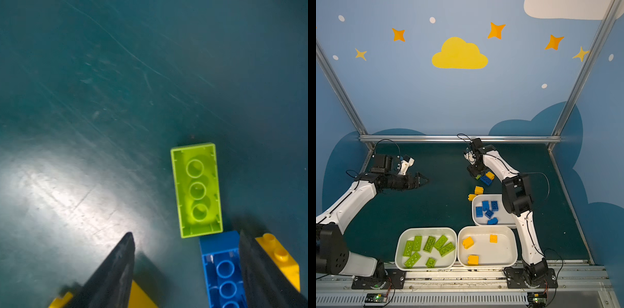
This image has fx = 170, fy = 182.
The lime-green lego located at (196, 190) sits 12.7 centimetres from the camera.
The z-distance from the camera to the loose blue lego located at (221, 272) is 12.4 centimetres.
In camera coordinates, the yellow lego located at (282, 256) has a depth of 11.0 centimetres.
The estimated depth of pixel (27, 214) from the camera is 15.9 centimetres.
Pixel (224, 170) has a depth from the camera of 13.3 centimetres.
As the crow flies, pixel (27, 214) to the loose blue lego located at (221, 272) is 15.6 centimetres.
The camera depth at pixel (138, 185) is 14.4 centimetres.
